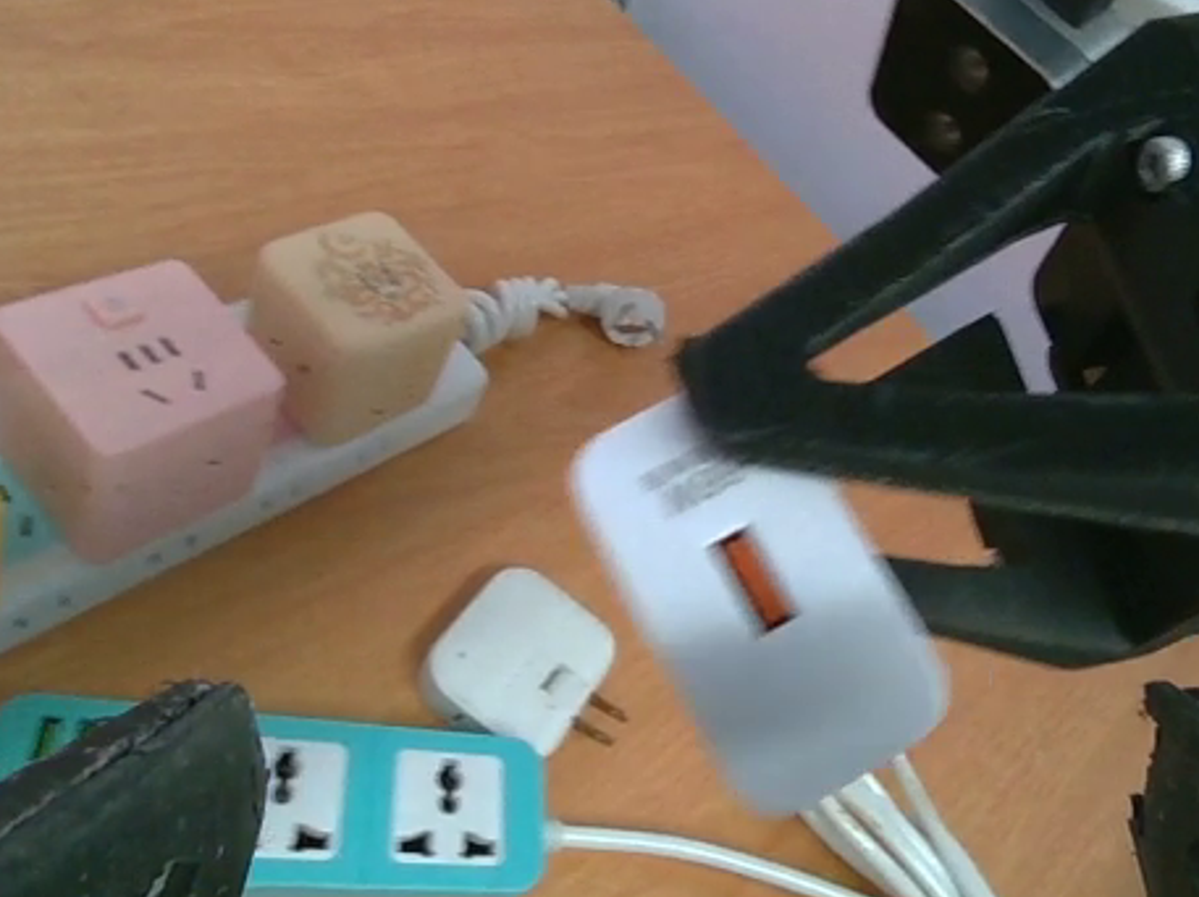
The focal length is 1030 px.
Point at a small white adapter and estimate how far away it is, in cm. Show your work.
Location: (526, 662)
Endpoints: (460, 617), (609, 741)
Span in the image = √((609 - 460)² + (741 - 617)²) = 194 px
Actual span ≈ 7.3 cm
Depth = focal length · actual span / span in the image = 1030 · 7.3 / 194 = 38.8 cm
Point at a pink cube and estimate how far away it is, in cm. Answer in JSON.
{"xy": [132, 405], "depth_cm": 28.5}
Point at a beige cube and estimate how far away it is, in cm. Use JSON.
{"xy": [360, 321], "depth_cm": 34.4}
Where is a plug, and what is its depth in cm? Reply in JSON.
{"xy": [762, 615], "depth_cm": 12.5}
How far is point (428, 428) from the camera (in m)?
0.43
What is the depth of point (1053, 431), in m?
0.12
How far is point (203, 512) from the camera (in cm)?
33.4
